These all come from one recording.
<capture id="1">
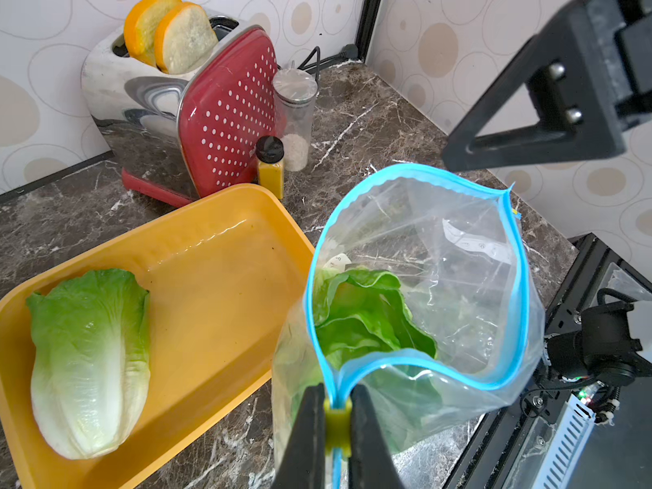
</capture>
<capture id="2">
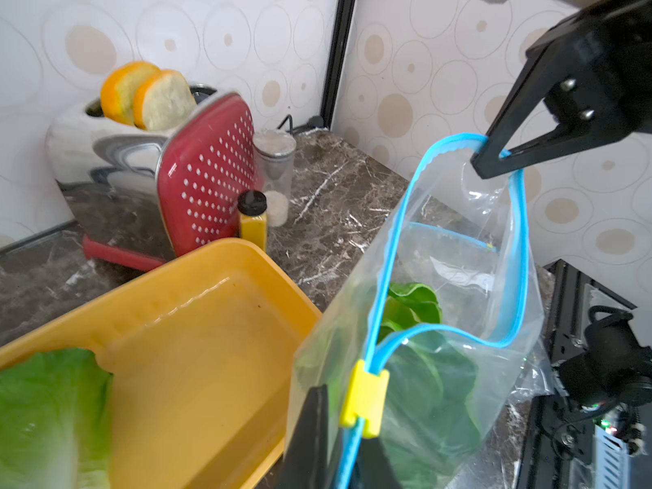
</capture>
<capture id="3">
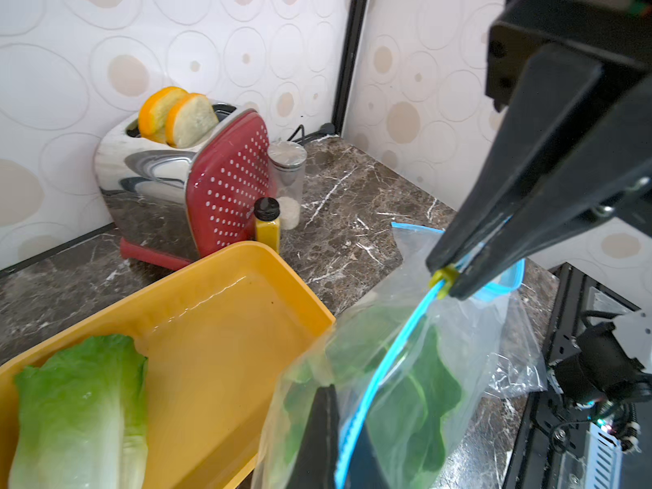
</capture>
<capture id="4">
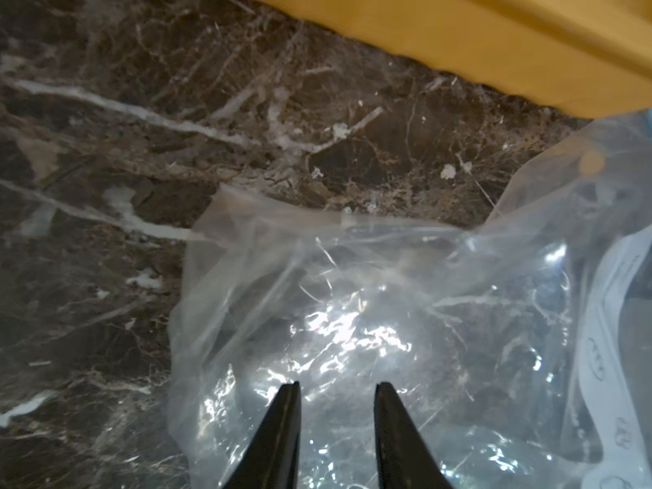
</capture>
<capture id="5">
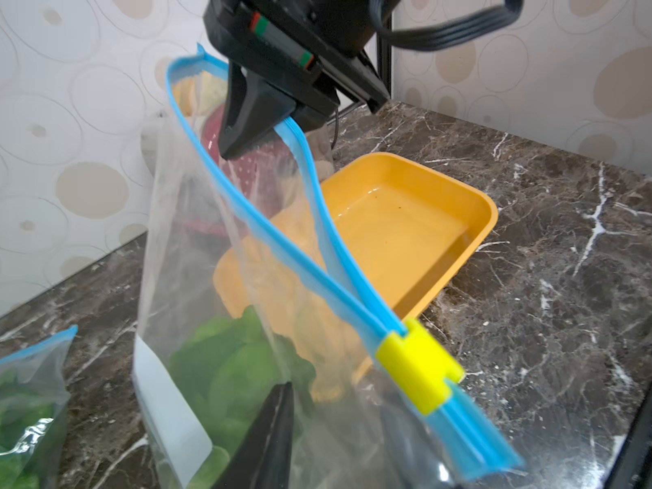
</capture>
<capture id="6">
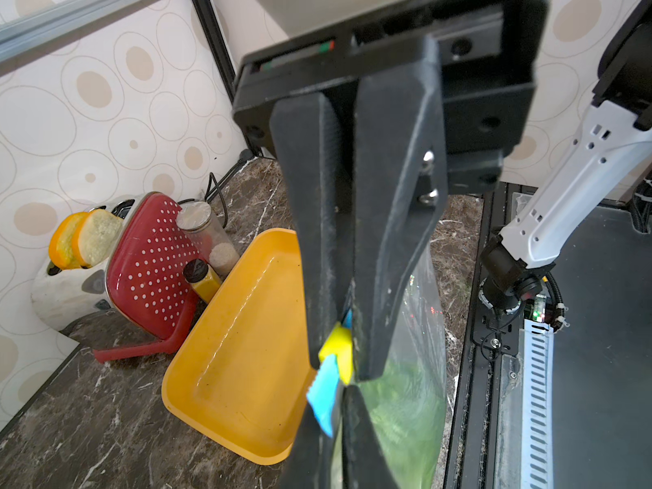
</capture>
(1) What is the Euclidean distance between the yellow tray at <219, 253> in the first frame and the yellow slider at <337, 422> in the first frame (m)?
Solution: 0.406 meters
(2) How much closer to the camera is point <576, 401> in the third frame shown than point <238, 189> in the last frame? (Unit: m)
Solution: 0.403 meters
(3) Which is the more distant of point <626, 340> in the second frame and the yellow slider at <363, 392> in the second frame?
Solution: Point <626, 340> in the second frame
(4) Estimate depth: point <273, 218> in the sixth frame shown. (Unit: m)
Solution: 0.725 meters
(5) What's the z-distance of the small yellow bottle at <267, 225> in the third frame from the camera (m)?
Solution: 0.462 meters
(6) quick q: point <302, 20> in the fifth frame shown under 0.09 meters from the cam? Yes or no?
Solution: No
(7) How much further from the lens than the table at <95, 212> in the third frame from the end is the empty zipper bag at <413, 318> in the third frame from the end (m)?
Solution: 0.041 meters
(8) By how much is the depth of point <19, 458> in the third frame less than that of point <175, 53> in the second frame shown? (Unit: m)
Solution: 0.224 meters
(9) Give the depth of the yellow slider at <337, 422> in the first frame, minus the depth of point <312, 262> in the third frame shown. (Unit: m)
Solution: -0.455 meters
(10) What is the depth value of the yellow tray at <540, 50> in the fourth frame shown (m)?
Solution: 0.095 meters
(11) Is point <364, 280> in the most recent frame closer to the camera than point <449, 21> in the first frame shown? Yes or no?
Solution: Yes
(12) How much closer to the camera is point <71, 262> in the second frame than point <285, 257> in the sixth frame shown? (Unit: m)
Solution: 0.218 meters
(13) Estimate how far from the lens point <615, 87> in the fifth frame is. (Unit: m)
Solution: 0.461 meters
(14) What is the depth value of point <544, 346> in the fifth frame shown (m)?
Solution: 0.308 meters
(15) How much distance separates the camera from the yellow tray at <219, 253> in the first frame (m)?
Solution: 0.445 meters
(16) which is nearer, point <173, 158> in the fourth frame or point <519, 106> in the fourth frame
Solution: Point <173, 158> in the fourth frame
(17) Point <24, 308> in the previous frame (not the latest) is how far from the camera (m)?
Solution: 0.505 meters
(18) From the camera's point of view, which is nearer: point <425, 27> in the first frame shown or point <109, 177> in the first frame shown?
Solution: Point <109, 177> in the first frame shown
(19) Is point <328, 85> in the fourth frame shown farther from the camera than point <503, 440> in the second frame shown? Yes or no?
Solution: No
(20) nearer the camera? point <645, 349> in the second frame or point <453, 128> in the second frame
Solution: Point <645, 349> in the second frame
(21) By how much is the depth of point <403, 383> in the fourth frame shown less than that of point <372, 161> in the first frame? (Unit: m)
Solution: 0.433 meters
